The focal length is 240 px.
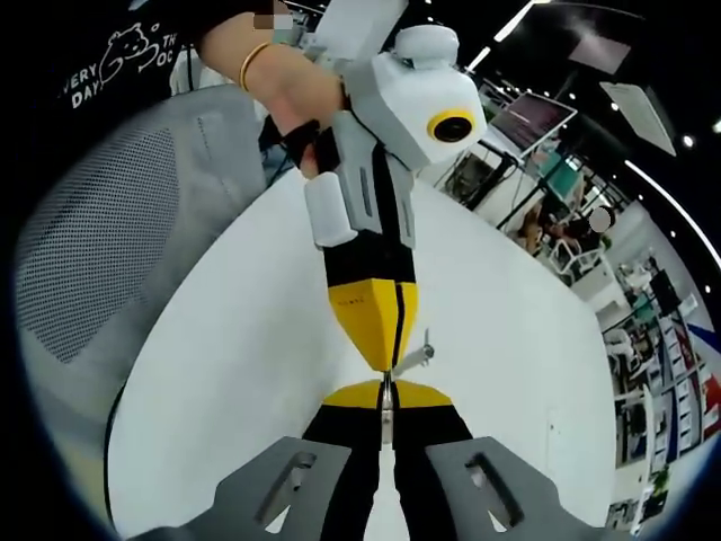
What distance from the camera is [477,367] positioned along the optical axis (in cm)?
28.6

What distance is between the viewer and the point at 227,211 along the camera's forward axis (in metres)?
0.274

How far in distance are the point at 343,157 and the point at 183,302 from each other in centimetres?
21.0

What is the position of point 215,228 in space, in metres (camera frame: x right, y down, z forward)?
(-0.218, -0.063, 0.267)

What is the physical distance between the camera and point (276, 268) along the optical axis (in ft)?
0.819

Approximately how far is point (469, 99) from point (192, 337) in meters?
0.276

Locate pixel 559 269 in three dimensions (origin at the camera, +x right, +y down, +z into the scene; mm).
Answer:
(1804, -49, 1849)

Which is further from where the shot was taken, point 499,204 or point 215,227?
point 499,204

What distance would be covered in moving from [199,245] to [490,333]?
44.2 cm

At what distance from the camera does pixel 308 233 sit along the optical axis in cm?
29.6

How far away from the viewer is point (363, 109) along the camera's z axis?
0.099m

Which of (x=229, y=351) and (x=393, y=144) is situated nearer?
(x=393, y=144)

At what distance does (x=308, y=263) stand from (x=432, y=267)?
18.8 cm

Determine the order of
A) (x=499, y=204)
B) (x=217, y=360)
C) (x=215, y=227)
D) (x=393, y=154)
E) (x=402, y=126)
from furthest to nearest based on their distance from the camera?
1. (x=499, y=204)
2. (x=215, y=227)
3. (x=217, y=360)
4. (x=393, y=154)
5. (x=402, y=126)

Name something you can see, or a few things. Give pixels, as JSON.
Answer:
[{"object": "grey mesh office chair", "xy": [124, 247]}]

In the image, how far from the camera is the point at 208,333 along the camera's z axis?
0.178m

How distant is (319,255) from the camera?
0.934ft

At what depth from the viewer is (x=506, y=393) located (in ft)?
0.917
